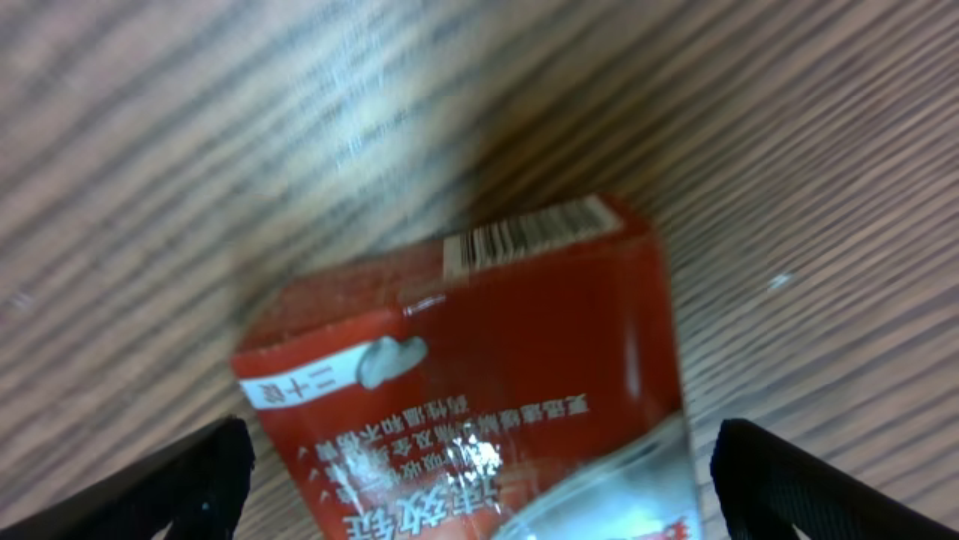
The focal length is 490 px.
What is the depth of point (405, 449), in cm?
8.5
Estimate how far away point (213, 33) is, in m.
0.090
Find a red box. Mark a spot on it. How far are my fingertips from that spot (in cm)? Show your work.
Where the fingertips would meet: at (474, 446), depth ≈ 9.5 cm
Red box: at (454, 366), depth ≈ 8.0 cm
Forward = object depth − fingertip depth = 8.0 − 9.5 = -1.5 cm
Right of the fingertips ≈ -0.3 cm
Down from the fingertips ≈ -1.9 cm
Straight-line distance = √(forward² + right² + down²) = √((-1.5)² + (-0.3)² + (-1.9)²) = 2.4 cm
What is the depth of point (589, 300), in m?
0.076
